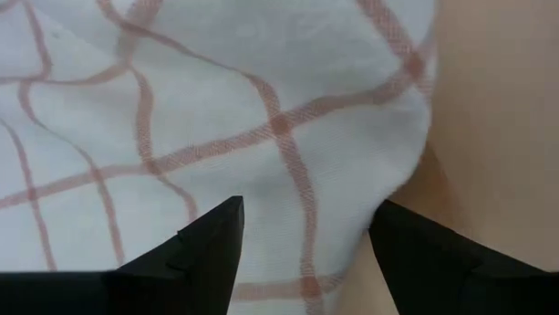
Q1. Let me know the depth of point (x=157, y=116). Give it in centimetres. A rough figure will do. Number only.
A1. 14

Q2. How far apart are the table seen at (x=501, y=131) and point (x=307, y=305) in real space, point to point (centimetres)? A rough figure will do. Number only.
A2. 10

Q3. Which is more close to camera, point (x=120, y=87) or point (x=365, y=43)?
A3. point (x=365, y=43)

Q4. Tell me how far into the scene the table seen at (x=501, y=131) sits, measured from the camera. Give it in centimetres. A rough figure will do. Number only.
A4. 10

